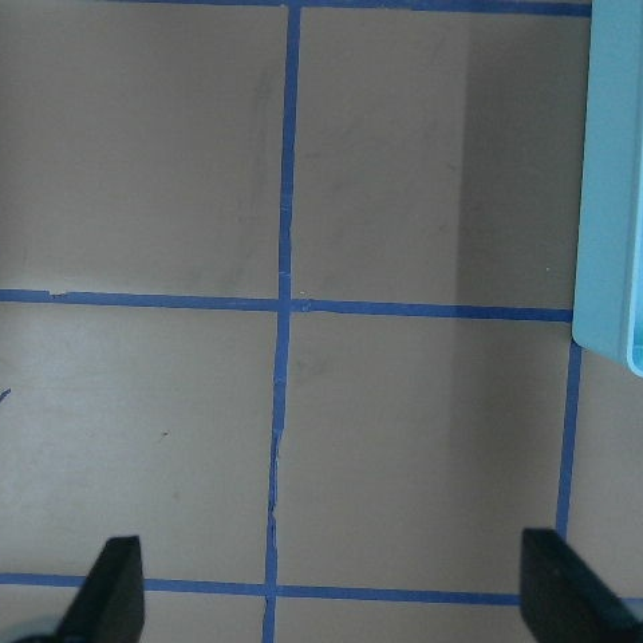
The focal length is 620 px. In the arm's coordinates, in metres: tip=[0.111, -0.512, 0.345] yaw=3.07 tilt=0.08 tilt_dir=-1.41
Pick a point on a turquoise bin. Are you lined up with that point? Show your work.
Turquoise bin: at (614, 200)
Where the gripper would land: (306, 384)
Error right in the picture: about 0.218 m
Error up in the picture: about 0.137 m
Picture right, in the arm's axes = (cos(yaw), sin(yaw)) = (cos(3.07), sin(3.07)) = (-0.997, 0.072)
Picture up, in the arm's axes = (-sin(yaw), cos(yaw)) = (-0.072, -0.997)
Move = error right * picture right + error up * picture up = 0.218 * (-0.997, 0.072) + 0.137 * (-0.072, -0.997) = (-0.227, -0.121) m
Target = tip + move = (0.111, -0.512) + (-0.227, -0.121) = (-0.116, -0.633) m
Distance to move = sqrt((-0.227)^2 + (-0.121)^2) = 0.257 m
Lined up (within 0.02 m)? 0.257 >= 0.02, so no
